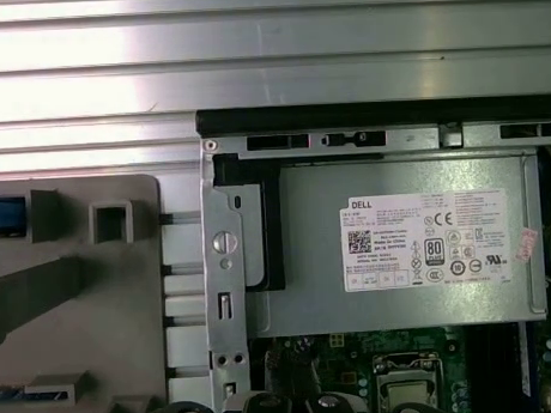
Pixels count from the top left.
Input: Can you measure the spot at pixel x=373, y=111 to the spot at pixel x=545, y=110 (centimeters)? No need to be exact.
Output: 8cm
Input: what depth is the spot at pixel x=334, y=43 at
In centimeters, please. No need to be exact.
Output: 37cm
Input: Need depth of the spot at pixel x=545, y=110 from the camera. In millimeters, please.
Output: 207mm
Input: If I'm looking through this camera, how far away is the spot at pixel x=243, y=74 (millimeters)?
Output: 368mm
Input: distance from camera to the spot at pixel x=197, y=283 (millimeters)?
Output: 369mm
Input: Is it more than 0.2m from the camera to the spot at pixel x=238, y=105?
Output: Yep
